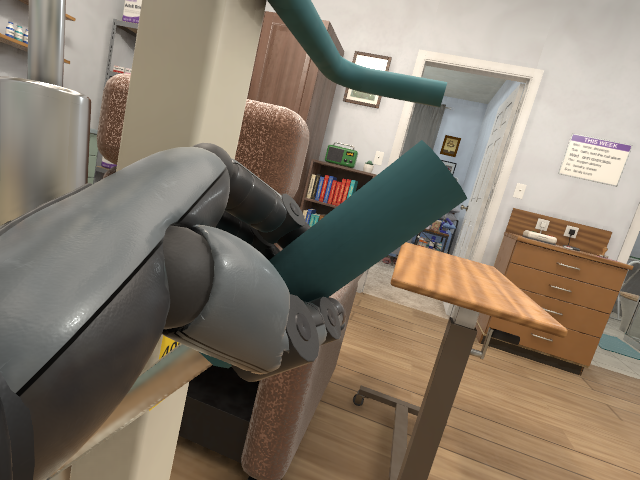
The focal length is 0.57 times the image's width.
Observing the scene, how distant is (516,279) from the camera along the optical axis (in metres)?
2.667

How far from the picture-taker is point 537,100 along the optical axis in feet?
9.443

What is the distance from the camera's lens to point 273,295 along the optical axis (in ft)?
0.327

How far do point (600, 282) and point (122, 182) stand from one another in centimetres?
315.5

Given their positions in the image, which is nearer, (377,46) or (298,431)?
(298,431)

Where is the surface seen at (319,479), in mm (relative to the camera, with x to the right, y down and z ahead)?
(-2, 770, 1195)

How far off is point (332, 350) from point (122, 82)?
104.4cm

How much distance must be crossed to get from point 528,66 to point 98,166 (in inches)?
147.65

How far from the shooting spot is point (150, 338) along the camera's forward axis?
0.070 meters

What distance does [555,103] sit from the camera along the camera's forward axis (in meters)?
2.851

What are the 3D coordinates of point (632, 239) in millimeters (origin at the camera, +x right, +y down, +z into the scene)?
(2363, -4, 2811)

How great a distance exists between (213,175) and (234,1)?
0.167 m

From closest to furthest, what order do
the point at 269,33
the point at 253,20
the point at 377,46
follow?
the point at 253,20
the point at 269,33
the point at 377,46

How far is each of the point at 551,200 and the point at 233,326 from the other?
3.399 metres

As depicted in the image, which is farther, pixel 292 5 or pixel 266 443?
pixel 266 443

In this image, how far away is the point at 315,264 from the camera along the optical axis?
149 millimetres

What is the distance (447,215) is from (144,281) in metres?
5.076

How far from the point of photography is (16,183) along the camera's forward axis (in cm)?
26.4

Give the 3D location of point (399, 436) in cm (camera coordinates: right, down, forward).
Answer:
(29.3, 72.5, 137.2)

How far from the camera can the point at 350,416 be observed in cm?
155.8

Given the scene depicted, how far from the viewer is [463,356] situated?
0.870m

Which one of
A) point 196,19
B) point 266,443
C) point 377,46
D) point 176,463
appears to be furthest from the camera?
point 377,46
